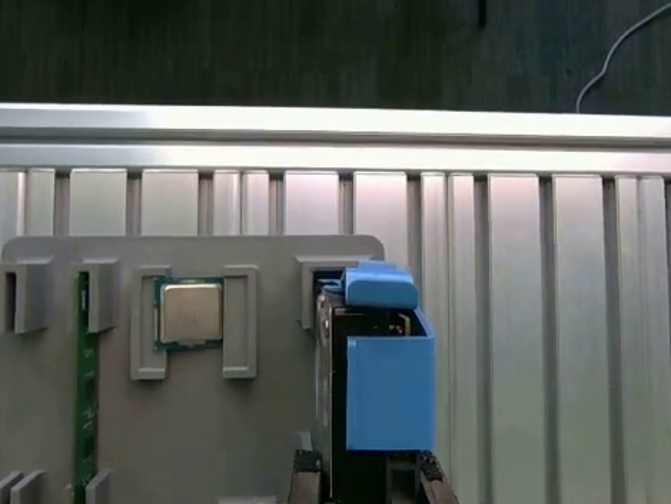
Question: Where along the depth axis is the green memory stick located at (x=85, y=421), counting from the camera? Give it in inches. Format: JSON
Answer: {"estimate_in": 11.2}

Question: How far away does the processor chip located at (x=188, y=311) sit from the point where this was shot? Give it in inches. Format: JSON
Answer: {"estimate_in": 11.7}

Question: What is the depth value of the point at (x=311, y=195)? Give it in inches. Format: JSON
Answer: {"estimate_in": 12.6}

